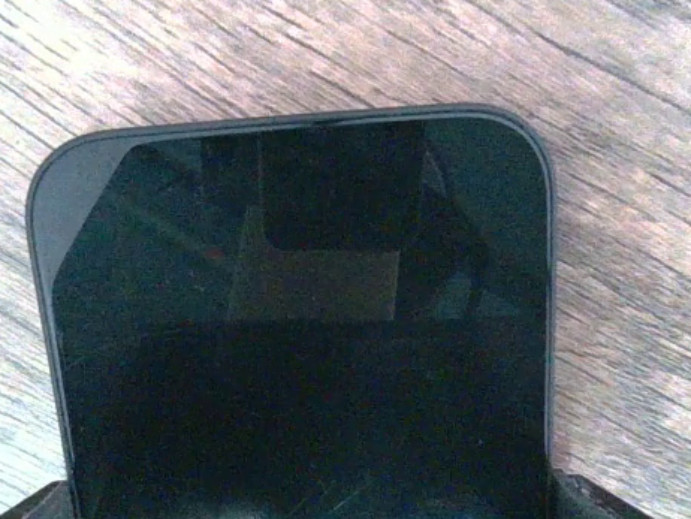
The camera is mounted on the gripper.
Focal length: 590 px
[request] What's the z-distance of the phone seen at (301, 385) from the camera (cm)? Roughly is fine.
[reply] Roughly 8 cm
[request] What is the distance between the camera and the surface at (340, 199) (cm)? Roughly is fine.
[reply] Roughly 8 cm
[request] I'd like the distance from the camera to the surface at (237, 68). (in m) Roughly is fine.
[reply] Roughly 0.08 m
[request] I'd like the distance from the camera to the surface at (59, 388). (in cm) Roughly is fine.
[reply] Roughly 8 cm
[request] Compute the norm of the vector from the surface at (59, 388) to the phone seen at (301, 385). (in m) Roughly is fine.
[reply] Roughly 0.04 m
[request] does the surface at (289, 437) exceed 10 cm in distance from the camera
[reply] No
